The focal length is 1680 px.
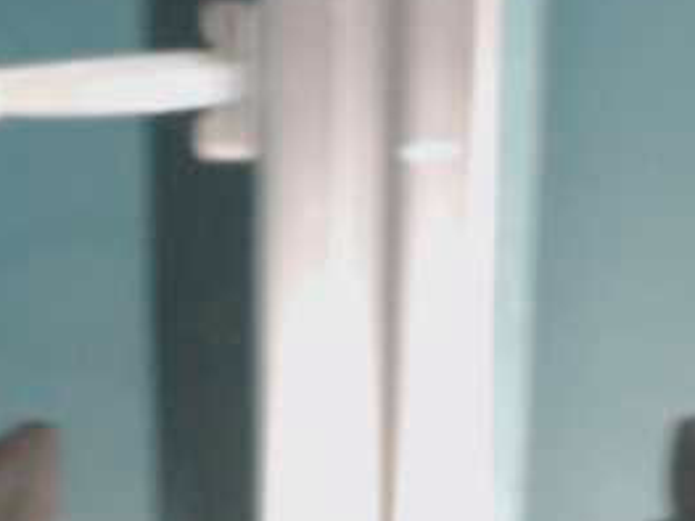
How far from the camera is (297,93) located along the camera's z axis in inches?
9.21

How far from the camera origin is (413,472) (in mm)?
247

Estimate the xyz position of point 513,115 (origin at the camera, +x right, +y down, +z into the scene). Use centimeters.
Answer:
(2.4, -2.1, 24.9)

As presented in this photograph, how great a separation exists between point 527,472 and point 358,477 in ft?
0.143

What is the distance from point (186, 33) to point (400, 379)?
7.2cm

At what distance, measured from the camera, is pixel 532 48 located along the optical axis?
0.846 feet

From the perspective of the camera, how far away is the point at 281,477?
248 mm

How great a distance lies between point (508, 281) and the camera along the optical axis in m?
0.255

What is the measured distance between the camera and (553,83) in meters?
0.264

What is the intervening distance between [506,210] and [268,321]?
0.039 meters

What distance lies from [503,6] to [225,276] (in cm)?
7.4

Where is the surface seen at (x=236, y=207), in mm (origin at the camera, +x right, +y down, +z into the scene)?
(-18, -9, 280)

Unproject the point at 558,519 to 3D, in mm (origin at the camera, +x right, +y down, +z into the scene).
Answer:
(36, 44, 282)

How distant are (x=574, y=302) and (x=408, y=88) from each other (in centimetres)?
5.7

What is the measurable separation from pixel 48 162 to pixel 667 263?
0.103m

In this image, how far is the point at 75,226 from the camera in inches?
11.23

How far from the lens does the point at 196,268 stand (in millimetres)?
284

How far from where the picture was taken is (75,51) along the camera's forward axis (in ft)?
0.916
